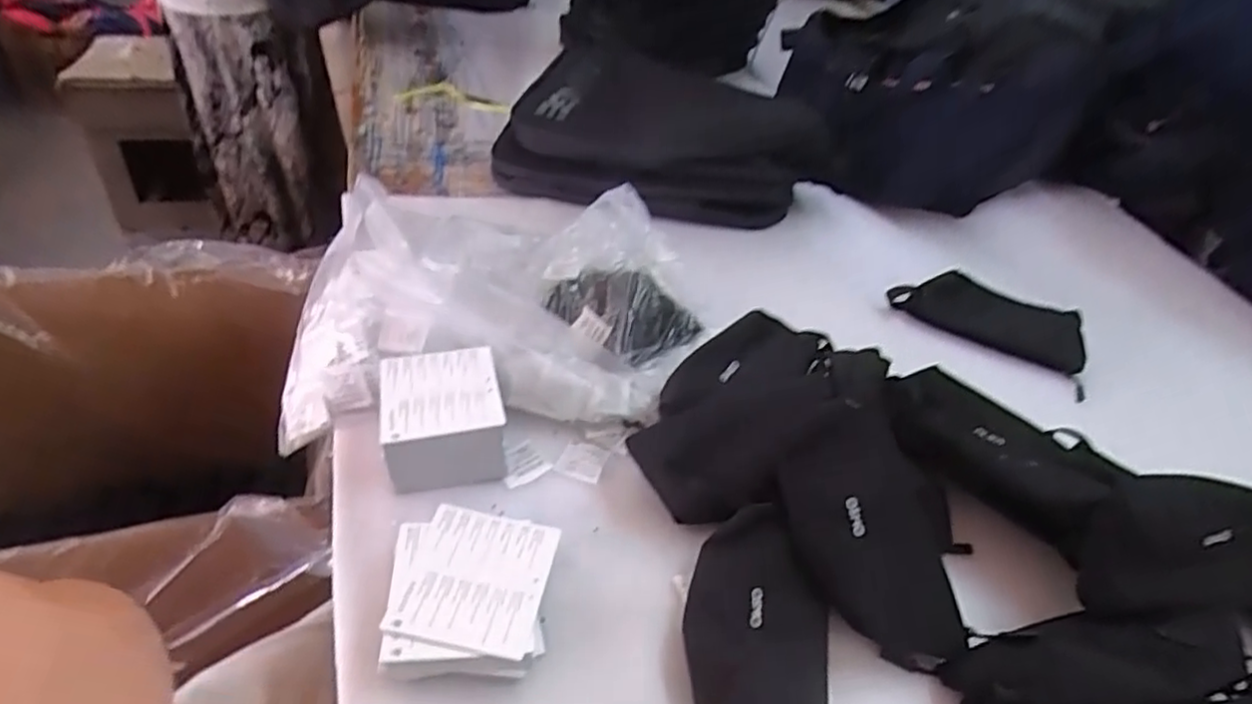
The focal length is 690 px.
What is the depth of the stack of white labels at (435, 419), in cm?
56.5
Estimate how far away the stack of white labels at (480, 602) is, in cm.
46.2
